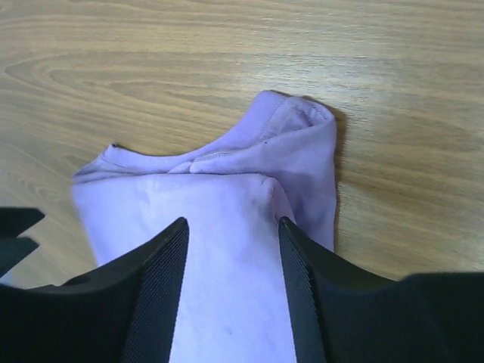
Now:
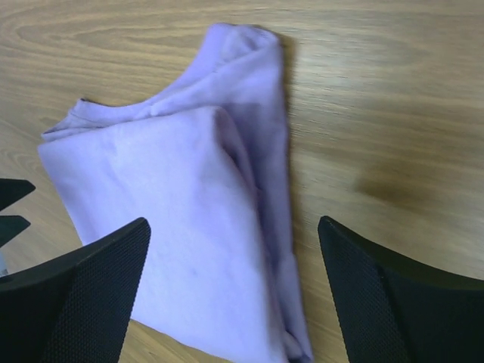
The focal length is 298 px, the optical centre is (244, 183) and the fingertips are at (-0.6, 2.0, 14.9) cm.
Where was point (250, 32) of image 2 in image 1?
[303, 105]
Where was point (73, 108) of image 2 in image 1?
[104, 153]
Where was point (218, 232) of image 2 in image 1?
[257, 295]
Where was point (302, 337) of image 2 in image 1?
out of view
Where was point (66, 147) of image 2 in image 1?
[97, 190]
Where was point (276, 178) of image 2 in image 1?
[323, 245]
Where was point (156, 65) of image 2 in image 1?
[195, 121]
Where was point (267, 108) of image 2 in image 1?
[318, 180]
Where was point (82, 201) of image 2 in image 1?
[110, 244]
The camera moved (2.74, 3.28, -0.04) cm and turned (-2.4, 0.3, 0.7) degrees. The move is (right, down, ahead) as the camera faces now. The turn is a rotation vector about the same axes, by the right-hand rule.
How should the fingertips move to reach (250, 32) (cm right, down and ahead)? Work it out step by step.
Match in image 1: (303, 105)
Lens distortion: small
Corrected for the turn = (303, 105) rotated by (2.4, -0.3, -0.7) degrees = (301, 91)
Parallax in y = 91 - 32 = 59 px
Pixels from centre = 91 - 183 = -92 px
Depth = (focal length * move down - pixels from centre * move ahead) / parallax = (298 * 3.28 - (-92) * (-0.04)) / 59 = (977.44 - 3.68) / 59 = 973.76 / 59 = 16.5 cm
Right of the camera = (x - centre x) * depth / focal length = (250 - 244) * 16.5 / 298 = 0.3 cm
Down from the camera = (y - centre y) * depth / focal length = (32 - 183) * 16.5 / 298 = -8.4 cm
Offset = (right, down, depth) - fingertips = (0.3, -8.4, 16.5) - (-0.6, 2.0, 14.9) = (0.9, -10.4, 1.6) cm
Between the fingers? no
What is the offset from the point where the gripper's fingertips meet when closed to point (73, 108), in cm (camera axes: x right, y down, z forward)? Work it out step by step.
Match in image 1: (104, 153)
Lens distortion: small
Corrected for the turn = (104, 153) rotated by (2.4, -0.3, -0.7) degrees = (101, 142)
Parallax in y = 142 - 108 = 34 px
Pixels from centre = 142 - 183 = -41 px
Depth = (focal length * move down - pixels from centre * move ahead) / parallax = (298 * 3.28 - (-41) * (-0.04)) / 34 = (977.44 - 1.64) / 34 = 975.8 / 34 = 28.7 cm
Right of the camera ≈ -16.6 cm
Down from the camera ≈ -7.3 cm
Offset = (right, down, depth) - fingertips = (-16.6, -7.3, 28.7) - (-0.6, 2.0, 14.9) = (-16.0, -9.3, 13.8) cm
Between the fingers? no
